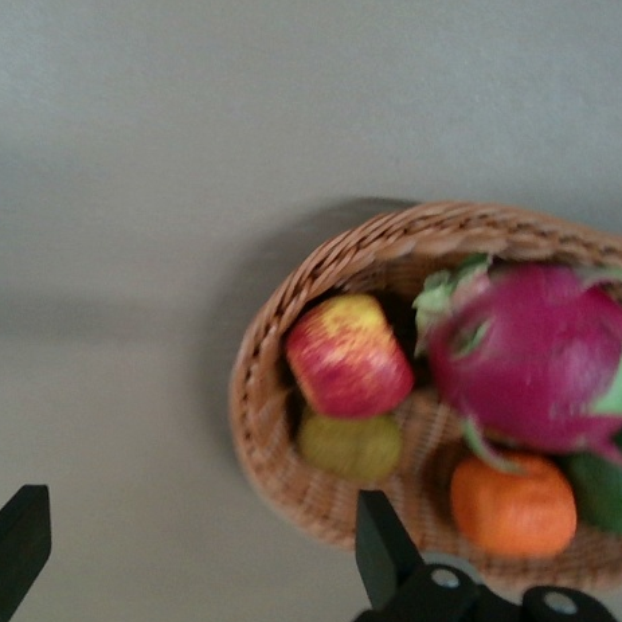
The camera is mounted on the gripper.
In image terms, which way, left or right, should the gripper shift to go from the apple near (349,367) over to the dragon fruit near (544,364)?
right
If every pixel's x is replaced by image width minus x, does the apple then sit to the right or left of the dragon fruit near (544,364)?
right
